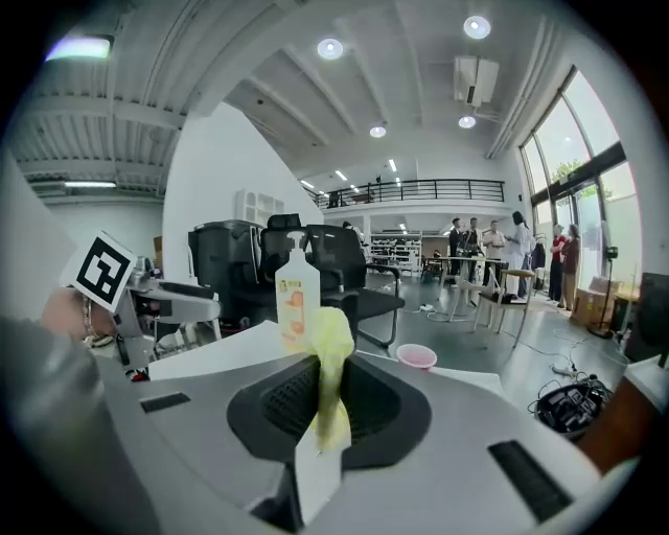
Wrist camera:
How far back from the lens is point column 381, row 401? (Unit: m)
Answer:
0.06 metres
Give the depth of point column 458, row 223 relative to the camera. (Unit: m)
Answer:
3.12 metres
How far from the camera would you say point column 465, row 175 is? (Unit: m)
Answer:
4.09 metres
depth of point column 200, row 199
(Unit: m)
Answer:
1.73 metres
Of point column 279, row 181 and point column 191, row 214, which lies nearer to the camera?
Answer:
point column 191, row 214
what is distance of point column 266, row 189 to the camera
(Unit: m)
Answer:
2.80 metres
